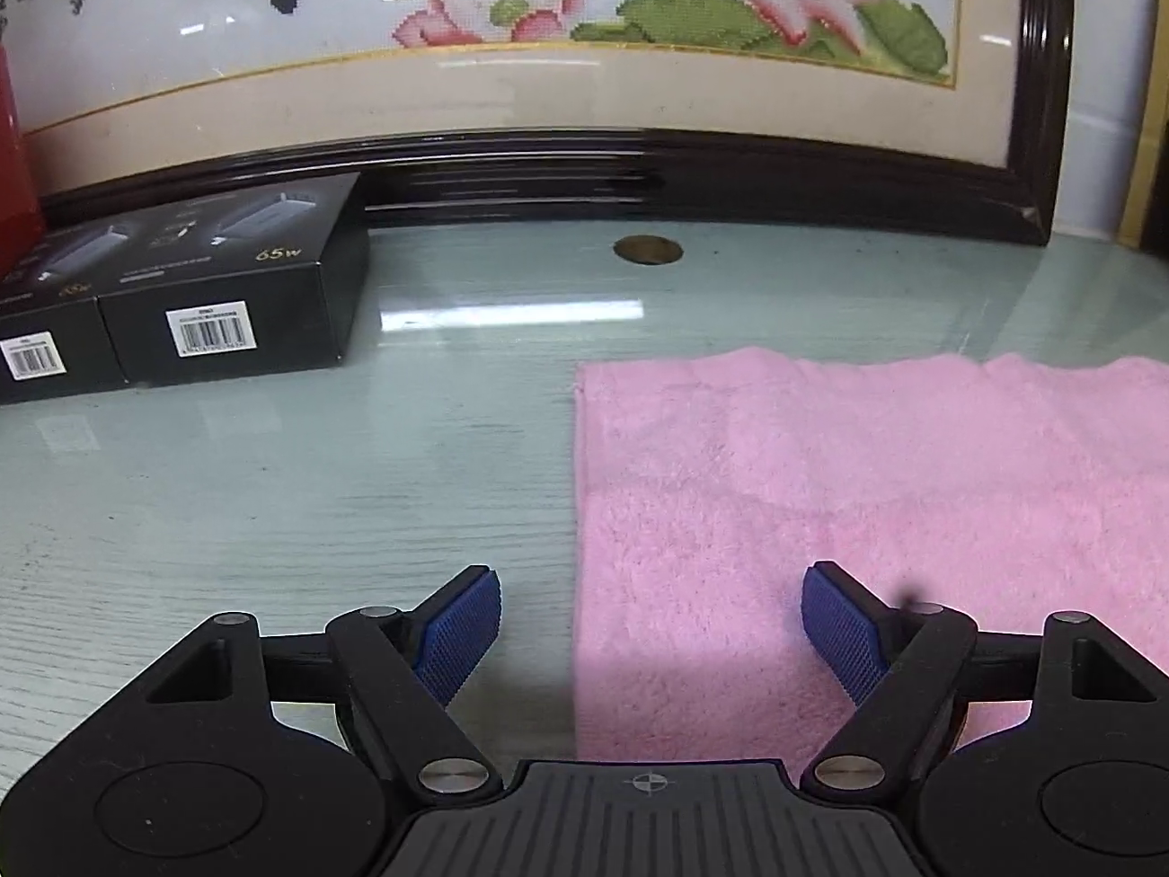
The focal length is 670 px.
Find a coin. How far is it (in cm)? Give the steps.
Location: (647, 249)
Opposite edges: (613, 248), (683, 252)
Size in the image = √((683 - 613)² + (252 - 248)²) = 70 px
True size ≈ 3.6 cm
Distance = focal length × true size / size in the image = 670 × 3.6 / 70 = 34.5 cm
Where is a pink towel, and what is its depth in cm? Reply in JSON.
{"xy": [907, 494], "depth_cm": 19.2}
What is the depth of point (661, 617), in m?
0.159
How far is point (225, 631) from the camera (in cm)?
8.5
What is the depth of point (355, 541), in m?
0.182
